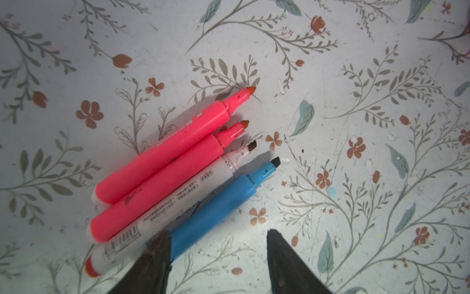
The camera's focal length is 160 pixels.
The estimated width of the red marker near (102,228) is 1.5 cm.
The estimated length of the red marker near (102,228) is 12.1 cm.
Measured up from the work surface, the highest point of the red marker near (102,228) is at 1.5 cm.
